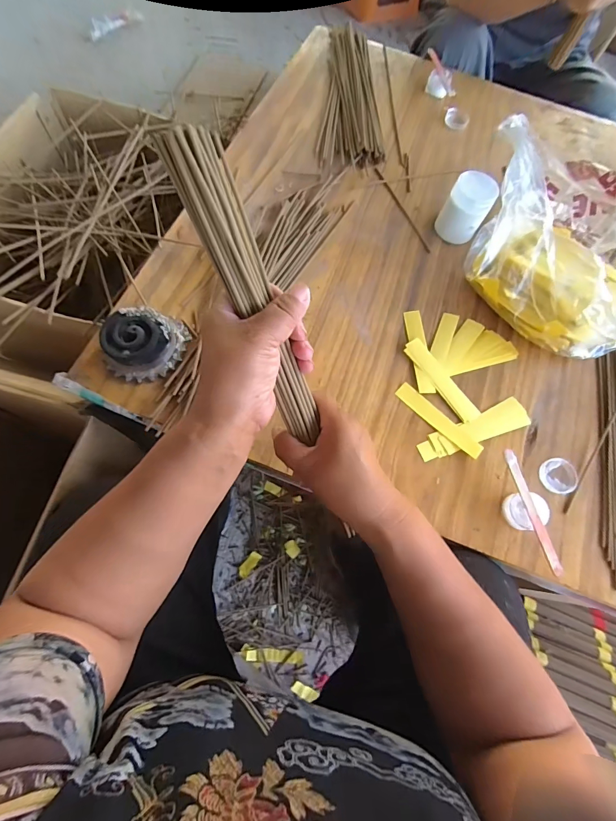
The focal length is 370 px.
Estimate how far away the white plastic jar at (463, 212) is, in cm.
48.4
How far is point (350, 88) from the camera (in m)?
0.566
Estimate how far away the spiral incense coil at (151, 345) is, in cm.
39.0
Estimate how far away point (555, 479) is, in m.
0.396
